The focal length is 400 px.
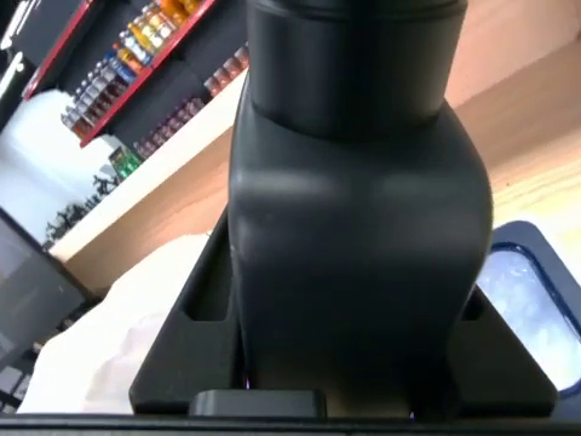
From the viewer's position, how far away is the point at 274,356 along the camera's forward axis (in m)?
0.071

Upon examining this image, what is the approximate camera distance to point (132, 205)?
49.4cm

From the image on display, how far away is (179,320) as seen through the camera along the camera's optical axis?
8.1 cm

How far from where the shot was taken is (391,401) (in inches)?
3.17

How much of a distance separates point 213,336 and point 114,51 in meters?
2.305

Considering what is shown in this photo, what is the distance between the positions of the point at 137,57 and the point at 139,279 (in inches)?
76.27

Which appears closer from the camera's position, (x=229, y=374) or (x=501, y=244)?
(x=229, y=374)

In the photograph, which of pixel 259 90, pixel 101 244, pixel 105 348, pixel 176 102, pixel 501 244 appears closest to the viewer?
pixel 259 90

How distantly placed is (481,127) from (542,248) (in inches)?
9.47

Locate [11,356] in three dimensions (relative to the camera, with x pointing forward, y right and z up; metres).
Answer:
(0.649, -0.457, -0.227)

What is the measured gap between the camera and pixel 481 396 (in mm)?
68

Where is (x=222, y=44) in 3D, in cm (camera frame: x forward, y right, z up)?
(193.3, -33.2, 84.6)

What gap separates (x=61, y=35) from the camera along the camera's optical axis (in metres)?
1.979

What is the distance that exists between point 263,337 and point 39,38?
2.674 metres

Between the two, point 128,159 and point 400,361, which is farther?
point 128,159

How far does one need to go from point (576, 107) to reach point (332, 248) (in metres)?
0.351

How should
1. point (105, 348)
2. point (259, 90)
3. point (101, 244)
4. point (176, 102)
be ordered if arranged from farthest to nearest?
point (176, 102)
point (101, 244)
point (105, 348)
point (259, 90)

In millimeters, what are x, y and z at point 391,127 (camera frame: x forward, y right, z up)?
(57, 15, 13)

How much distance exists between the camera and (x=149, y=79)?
211.3 cm

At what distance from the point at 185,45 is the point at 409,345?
2.155m

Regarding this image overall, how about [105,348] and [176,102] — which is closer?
[105,348]

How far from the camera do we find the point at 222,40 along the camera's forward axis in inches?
75.58

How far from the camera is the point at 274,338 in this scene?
0.068m
